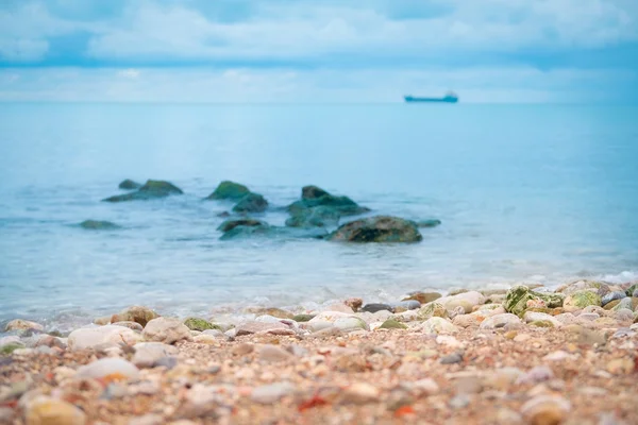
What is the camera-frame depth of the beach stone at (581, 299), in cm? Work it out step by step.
Edge pixels: (563, 304), (600, 296)
Real size across the view ≈ 35.5 cm
Size in the image = √((600 - 563)² + (304 - 296)²) = 38 px
Focal length ≈ 750 px
Depth = focal length · real size / size in the image = 750 · 35.5 / 38 = 700.7 cm
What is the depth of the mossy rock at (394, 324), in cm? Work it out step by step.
Edge pixels: (378, 327), (407, 327)
Real size across the view ≈ 22.8 cm
Size in the image = 407 - 378 = 29 px
Depth = focal length · real size / size in the image = 750 · 22.8 / 29 = 589.7 cm
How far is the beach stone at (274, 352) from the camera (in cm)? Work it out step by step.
Edge pixels: (258, 354), (291, 354)
Real size across the view ≈ 19.0 cm
Size in the image = 291 - 258 = 33 px
Depth = focal length · real size / size in the image = 750 · 19.0 / 33 = 431.8 cm
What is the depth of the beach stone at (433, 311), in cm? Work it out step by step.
Edge pixels: (417, 312), (447, 310)
Real size across the view ≈ 28.0 cm
Size in the image = √((447 - 417)² + (312 - 310)²) = 30 px
Depth = focal length · real size / size in the image = 750 · 28.0 / 30 = 700.0 cm
